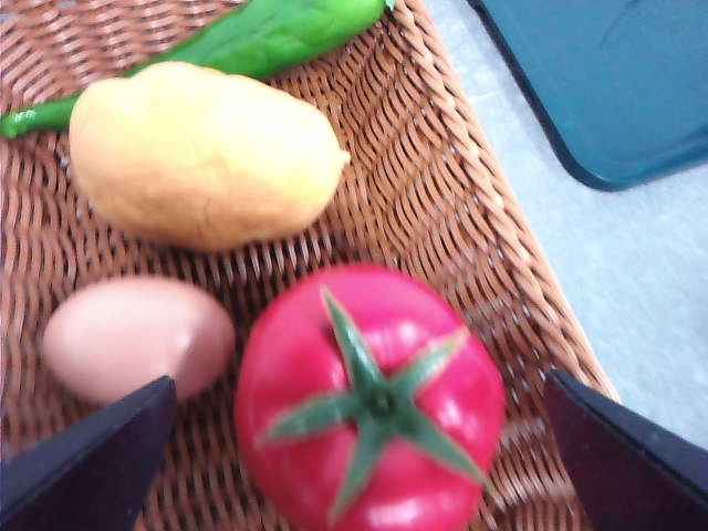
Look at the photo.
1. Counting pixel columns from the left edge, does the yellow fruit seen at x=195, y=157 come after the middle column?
no
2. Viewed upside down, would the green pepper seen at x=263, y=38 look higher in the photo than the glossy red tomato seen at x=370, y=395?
no
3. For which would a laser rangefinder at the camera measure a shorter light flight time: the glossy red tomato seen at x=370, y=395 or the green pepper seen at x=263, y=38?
the glossy red tomato
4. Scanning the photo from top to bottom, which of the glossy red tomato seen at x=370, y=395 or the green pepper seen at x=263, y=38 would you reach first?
the green pepper
